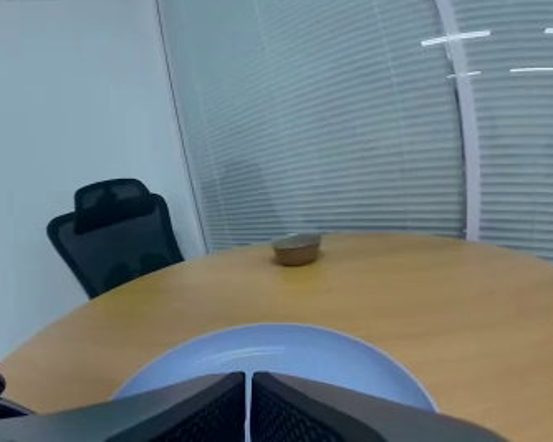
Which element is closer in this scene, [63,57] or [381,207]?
[381,207]

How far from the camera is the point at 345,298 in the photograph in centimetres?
35.1

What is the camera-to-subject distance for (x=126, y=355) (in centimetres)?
27.1

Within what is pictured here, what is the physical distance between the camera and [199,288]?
0.465 metres

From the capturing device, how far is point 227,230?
1.108 meters

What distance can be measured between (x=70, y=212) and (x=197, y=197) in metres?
0.566

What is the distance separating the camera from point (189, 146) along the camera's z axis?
111.3 cm

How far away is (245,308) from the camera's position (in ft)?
1.196

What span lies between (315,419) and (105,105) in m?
1.347

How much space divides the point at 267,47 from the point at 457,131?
0.633 m

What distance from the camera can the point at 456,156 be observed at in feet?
1.811

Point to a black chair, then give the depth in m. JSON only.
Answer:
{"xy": [118, 234], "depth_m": 0.875}

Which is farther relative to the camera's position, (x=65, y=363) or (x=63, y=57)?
(x=63, y=57)

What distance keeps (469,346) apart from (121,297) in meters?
0.605

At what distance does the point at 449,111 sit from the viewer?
53.5 cm

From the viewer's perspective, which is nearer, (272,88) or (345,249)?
(345,249)

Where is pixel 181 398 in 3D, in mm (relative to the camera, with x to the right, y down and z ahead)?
(-33, 62, 71)

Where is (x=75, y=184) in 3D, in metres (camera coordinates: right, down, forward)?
(-0.870, -0.180, 0.901)
